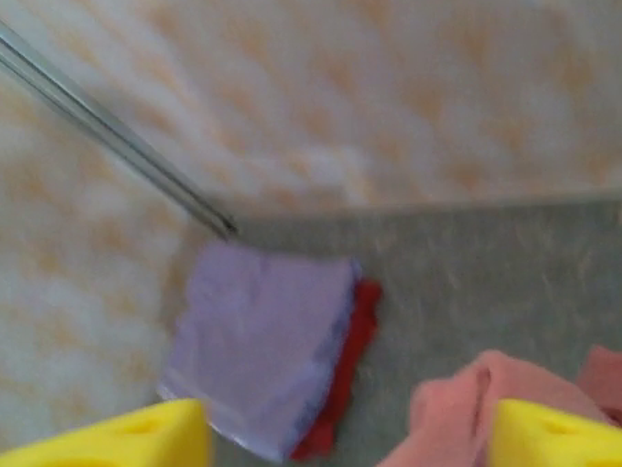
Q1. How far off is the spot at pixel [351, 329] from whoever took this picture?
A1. 60.1 centimetres

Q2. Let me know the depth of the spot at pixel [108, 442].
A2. 7.7 centimetres

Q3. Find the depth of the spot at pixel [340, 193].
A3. 73.7 centimetres

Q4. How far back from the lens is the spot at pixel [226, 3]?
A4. 50.6 centimetres

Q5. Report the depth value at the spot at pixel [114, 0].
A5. 54.6 centimetres

